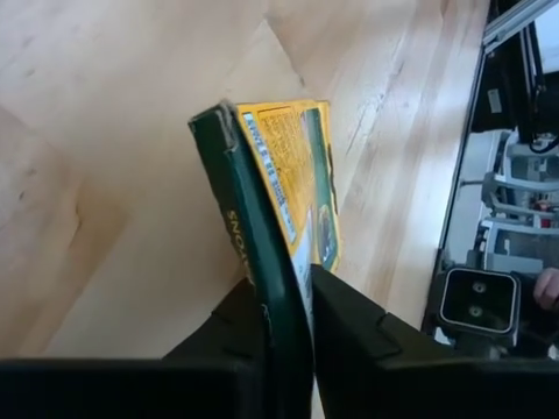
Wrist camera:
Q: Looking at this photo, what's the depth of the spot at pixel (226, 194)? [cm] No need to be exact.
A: 6
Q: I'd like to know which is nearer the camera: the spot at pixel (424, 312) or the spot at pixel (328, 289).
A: spot at pixel (328, 289)
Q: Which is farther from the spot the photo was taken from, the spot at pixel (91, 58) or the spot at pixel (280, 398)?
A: spot at pixel (91, 58)
